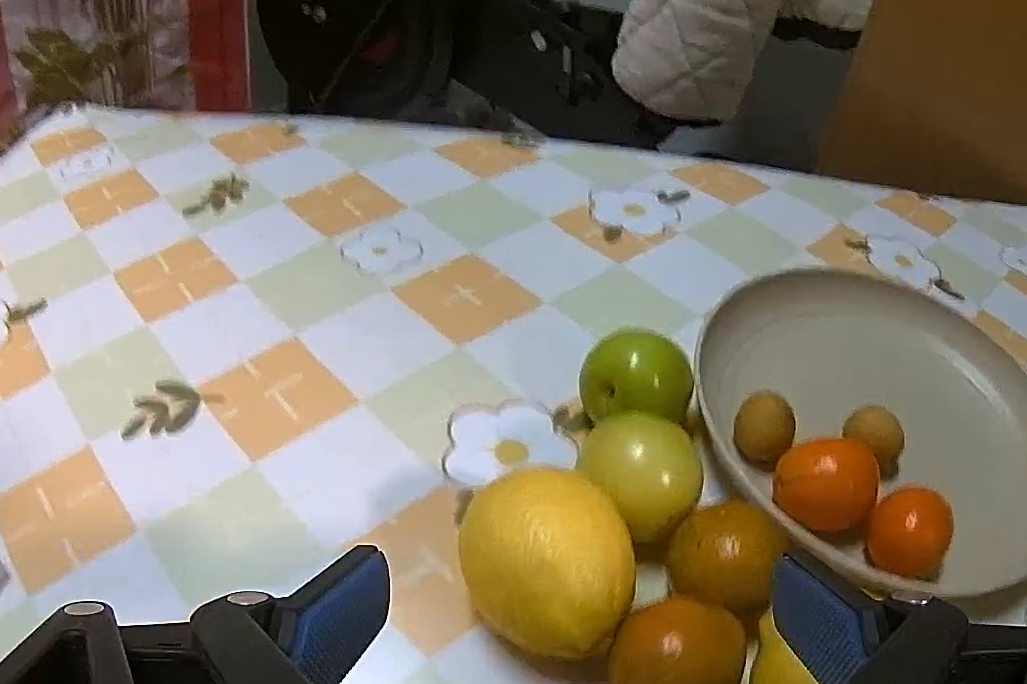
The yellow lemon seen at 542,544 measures 55 mm across.
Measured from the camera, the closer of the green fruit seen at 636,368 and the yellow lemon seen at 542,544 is the yellow lemon.
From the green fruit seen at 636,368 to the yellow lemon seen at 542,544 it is 98 mm.
